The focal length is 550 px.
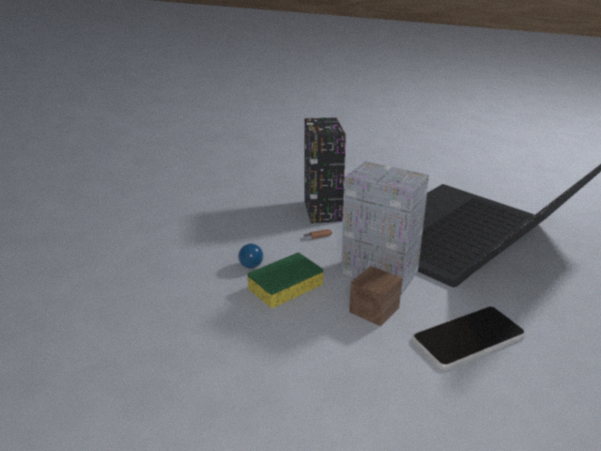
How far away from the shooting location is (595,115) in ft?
5.189

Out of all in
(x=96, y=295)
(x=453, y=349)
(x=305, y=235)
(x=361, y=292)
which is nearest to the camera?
(x=453, y=349)

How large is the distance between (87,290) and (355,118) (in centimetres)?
94.1

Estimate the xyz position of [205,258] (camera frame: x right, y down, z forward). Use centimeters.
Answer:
(-15.5, 5.4, 90.3)

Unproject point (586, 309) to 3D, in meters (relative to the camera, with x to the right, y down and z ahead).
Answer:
(0.413, 0.121, 0.777)

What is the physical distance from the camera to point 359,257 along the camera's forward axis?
2.701 ft

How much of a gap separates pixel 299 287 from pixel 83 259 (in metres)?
0.364

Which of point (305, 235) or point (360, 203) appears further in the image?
point (305, 235)

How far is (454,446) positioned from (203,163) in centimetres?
86.3

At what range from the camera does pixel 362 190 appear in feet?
2.526

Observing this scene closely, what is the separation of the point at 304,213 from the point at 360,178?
0.284m

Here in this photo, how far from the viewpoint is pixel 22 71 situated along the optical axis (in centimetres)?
198.9

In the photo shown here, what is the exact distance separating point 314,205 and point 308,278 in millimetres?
214

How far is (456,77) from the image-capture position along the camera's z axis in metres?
1.962

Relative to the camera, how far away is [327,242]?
3.103 ft

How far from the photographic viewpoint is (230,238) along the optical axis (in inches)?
37.84

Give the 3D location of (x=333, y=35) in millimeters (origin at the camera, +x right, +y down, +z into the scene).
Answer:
(163, -927, 2677)

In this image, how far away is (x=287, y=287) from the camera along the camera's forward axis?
78.6 cm

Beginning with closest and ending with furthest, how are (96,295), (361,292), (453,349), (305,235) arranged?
(453,349) → (361,292) → (96,295) → (305,235)

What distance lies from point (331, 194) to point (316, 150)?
0.087m

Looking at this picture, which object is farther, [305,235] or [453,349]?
[305,235]

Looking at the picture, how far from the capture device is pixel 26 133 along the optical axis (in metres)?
1.425
